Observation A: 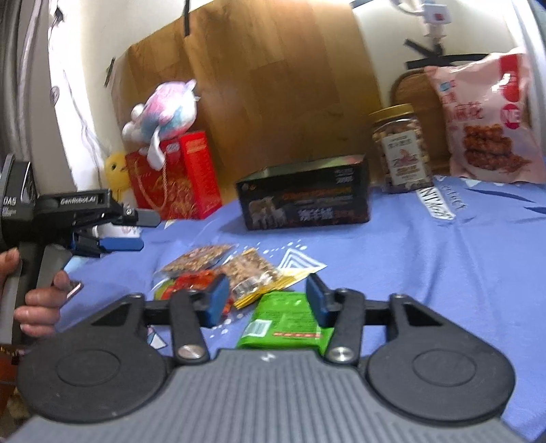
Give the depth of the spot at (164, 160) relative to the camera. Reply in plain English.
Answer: Around 50.0 centimeters.
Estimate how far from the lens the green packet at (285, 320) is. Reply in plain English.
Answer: That's 17.9 centimeters.
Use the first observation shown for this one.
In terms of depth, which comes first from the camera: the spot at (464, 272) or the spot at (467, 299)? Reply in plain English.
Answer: The nearer one is the spot at (467, 299).
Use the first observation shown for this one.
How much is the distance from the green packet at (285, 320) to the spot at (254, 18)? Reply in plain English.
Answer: 59.1 centimeters or so.
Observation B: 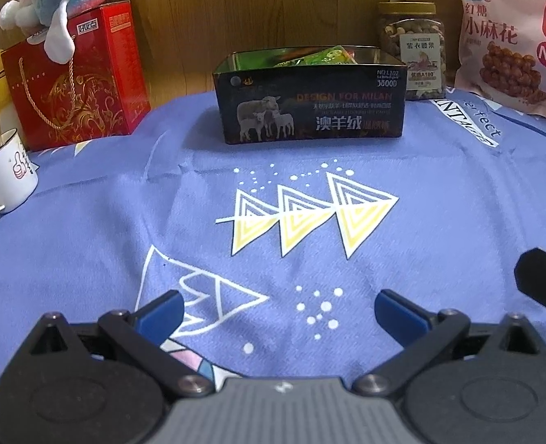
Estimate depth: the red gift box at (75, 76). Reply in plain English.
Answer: Somewhere near 31.8 centimeters.
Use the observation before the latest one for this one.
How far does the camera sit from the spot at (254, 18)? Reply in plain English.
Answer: I'd estimate 44.0 centimeters.
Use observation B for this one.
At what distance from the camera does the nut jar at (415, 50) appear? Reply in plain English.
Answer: Approximately 34.5 centimeters.
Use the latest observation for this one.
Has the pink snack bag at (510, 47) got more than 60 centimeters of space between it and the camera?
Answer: no
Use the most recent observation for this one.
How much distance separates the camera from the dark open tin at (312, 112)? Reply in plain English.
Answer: It's about 29.9 centimeters away.
